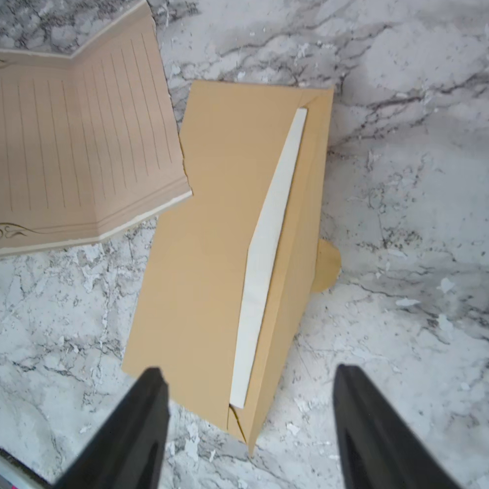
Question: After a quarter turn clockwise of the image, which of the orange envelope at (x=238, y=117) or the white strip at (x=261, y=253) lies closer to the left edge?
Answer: The white strip

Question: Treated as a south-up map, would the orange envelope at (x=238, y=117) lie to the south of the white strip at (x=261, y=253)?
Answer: Yes

